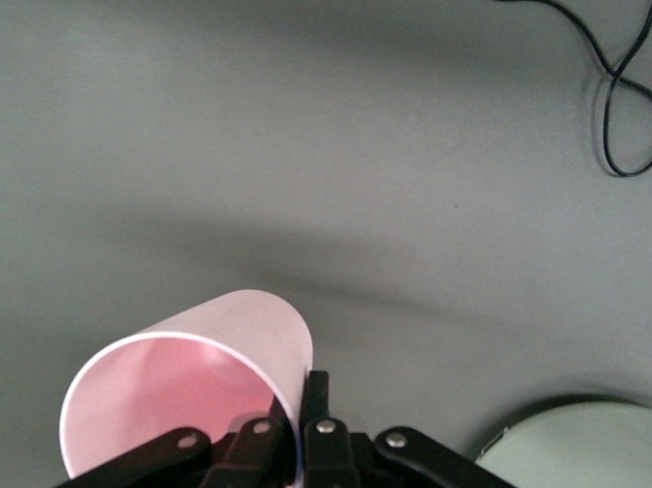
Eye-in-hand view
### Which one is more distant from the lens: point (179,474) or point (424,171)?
Point (424,171).

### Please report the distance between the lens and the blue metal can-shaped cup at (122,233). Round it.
I can't tell, because I don't see any blue metal can-shaped cup.

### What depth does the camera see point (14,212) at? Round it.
38 cm.

